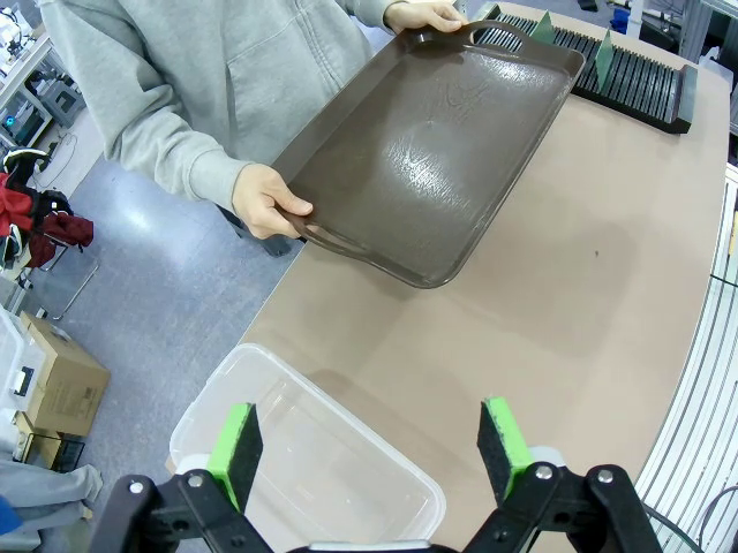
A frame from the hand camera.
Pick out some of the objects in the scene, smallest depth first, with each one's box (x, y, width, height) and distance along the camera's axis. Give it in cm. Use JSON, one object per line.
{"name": "clear plastic container", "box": [170, 344, 275, 208], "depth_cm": 52.5}
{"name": "black slotted rack", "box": [475, 6, 221, 128], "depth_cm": 57.9}
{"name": "clear plastic container", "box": [0, 308, 45, 103], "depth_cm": 132.9}
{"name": "cardboard box", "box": [14, 411, 47, 58], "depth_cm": 145.2}
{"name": "cardboard box", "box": [21, 313, 89, 124], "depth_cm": 151.2}

